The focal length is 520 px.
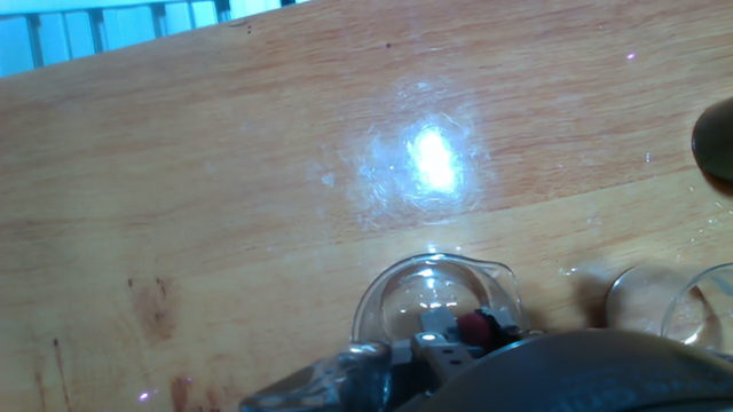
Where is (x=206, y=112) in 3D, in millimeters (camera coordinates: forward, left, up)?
(349, 112, 65)

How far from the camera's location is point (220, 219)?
34.5 centimetres

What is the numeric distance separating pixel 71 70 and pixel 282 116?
0.15 meters

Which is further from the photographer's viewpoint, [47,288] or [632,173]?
[47,288]

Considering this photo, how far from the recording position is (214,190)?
34.6cm

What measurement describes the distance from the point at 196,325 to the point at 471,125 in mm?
223

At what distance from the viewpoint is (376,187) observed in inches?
13.32

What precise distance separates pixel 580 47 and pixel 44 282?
38.6cm

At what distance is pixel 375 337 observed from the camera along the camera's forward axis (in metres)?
0.33

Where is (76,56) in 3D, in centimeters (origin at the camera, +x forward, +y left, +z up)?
(35.9, 20.6, 10.6)

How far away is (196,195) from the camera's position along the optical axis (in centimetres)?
34.7

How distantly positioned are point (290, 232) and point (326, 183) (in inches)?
1.59

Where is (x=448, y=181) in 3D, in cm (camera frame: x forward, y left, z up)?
(33.5, -4.8, 1.8)

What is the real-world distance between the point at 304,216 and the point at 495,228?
4.89 inches

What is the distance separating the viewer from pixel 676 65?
0.33 m

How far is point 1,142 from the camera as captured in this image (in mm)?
358

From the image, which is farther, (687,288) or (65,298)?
(65,298)

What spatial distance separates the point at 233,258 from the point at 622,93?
0.27m

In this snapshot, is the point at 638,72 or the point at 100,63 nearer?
the point at 638,72

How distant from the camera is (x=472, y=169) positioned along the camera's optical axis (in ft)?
1.10

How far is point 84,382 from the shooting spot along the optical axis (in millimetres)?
346
